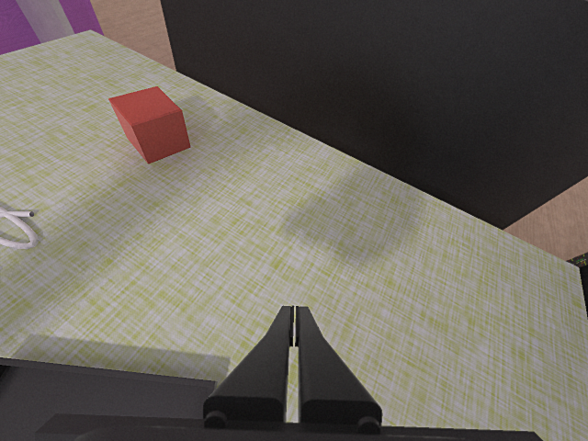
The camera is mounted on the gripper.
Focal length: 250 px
(1) distance camera the block seen at x=152, y=123
Roughly is fine.
Solution: 249 mm
(2) How far off is the point at x=493, y=328 from whoever took this picture? Roughly is fine.
Solution: 231 mm
(3) how far apart the block seen at x=152, y=123 and the point at x=167, y=105
Roughly is fine.
Solution: 28 mm
(4) What's the range from the camera to the point at x=455, y=50? Roughly is fine.
Solution: 336 mm
(5) Compare the point at x=574, y=404 with the point at x=234, y=88: which one is closer to the camera?
Solution: The point at x=574, y=404
(6) Find the real distance, not the image one, between the point at x=398, y=94 and the point at x=493, y=328. Roughly is fine.
Solution: 352 mm
(7) what depth is the point at x=398, y=94 at
Roughly is fine.
Solution: 407 mm
(8) How much extra distance from the camera does the point at x=6, y=5 have compared with the point at x=167, y=105? Roughly is fine.
Solution: 1259 mm
